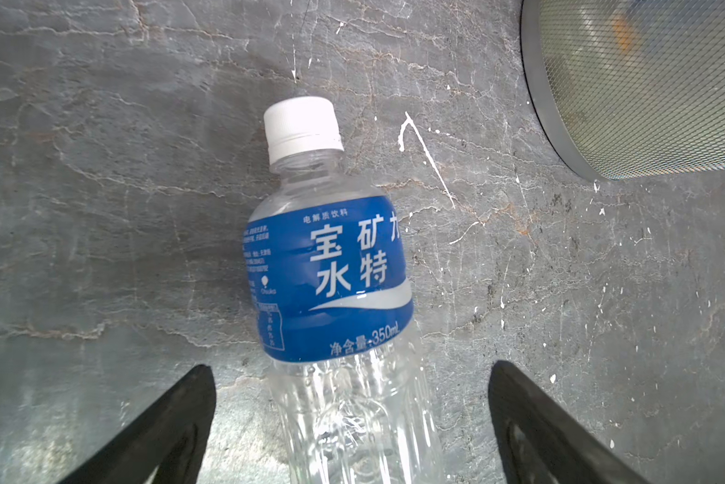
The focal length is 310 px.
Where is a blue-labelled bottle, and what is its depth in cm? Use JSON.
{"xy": [324, 259], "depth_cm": 10.0}
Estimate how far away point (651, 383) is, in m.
0.336
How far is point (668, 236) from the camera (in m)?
0.396
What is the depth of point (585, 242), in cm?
29.6
